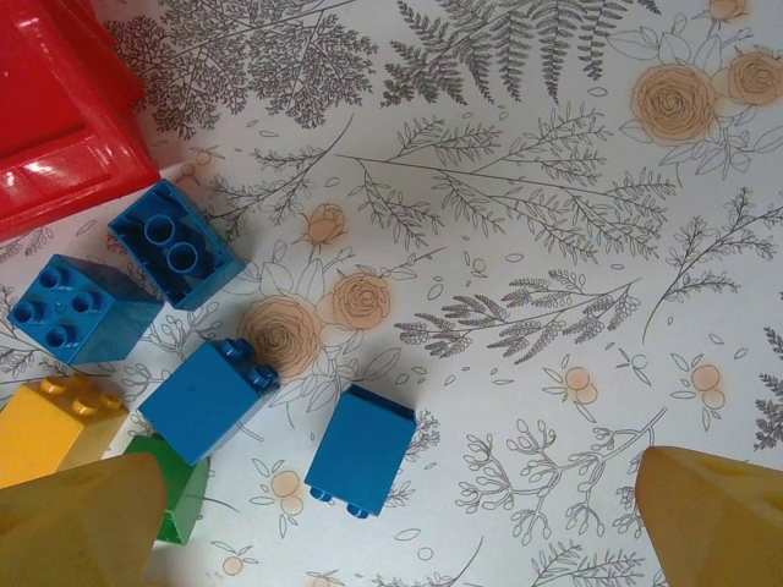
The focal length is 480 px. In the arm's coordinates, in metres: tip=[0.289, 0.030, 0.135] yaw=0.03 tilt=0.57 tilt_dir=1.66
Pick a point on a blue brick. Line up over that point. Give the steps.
Blue brick: at (361, 451)
Spot straight below the gripper: (407, 415)
Gap right in the picture: about -0.018 m
Gap up in the picture: about -0.013 m
Picture right, in the arm's axes = (cos(yaw), sin(yaw)) = (cos(0.03), sin(0.03)) = (1.000, 0.030)
Picture up, in the arm's axes = (-sin(yaw), cos(yaw)) = (-0.030, 1.000)
Move = gap right * picture right + gap up * picture up = -0.018 * (1.000, 0.030) + (-0.013) * (-0.030, 1.000) = (-0.018, -0.014) m
Goal = tip + move = (0.289, 0.030) + (-0.018, -0.014) = (0.271, 0.016) m
Length of the move = sqrt((-0.018)^2 + (-0.014)^2) = 0.023 m
Lined up before moving (within 0.02 m)? 0.023 >= 0.02, so no
